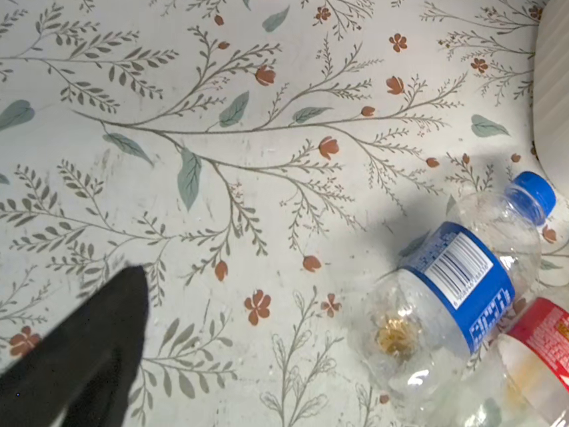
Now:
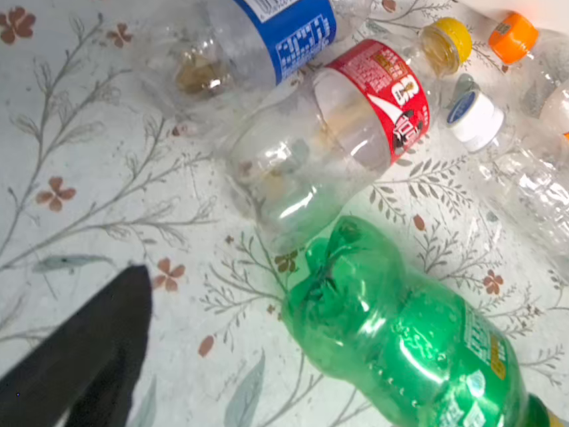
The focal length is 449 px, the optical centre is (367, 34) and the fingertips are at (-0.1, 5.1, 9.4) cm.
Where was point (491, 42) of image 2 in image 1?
out of view
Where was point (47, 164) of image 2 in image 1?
out of view
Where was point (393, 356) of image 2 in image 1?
out of view
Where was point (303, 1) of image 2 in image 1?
[486, 280]
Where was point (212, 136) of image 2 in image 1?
[414, 403]
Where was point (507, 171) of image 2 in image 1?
out of view
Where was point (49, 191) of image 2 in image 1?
out of view
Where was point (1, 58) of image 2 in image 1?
[250, 340]
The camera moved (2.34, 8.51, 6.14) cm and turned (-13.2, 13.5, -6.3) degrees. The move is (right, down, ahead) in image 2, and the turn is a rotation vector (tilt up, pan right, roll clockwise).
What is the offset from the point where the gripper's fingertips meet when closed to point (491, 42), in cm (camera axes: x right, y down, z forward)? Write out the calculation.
In image 1: out of view, so can't triangulate
Estimated depth ≈ 31.0 cm
Right of the camera = (x − centre x) × depth ÷ focal length = (491 − 367) × 31.0 ÷ 449 = 8.6 cm
Down from the camera = (y − centre y) × depth ÷ focal length = (42 − 34) × 31.0 ÷ 449 = 0.6 cm
From the fingertips = (right, down, depth) − fingertips = (8.6, 0.6, 31.0) − (-0.1, 5.1, 9.4) = (8.7, -4.5, 21.6) cm
Is that point where the fingertips would close? no
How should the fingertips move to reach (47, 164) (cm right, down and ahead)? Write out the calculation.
In image 1: out of view, so can't triangulate
Estimated depth ≈ 20.7 cm
Right of the camera ≈ -14.8 cm
Down from the camera ≈ 5.6 cm
From the fingertips = (right, down, depth) − fingertips = (-14.8, 5.6, 20.7) − (-0.1, 5.1, 9.4) = (-14.7, 0.5, 11.3) cm
Is that point where the fingertips would close? no
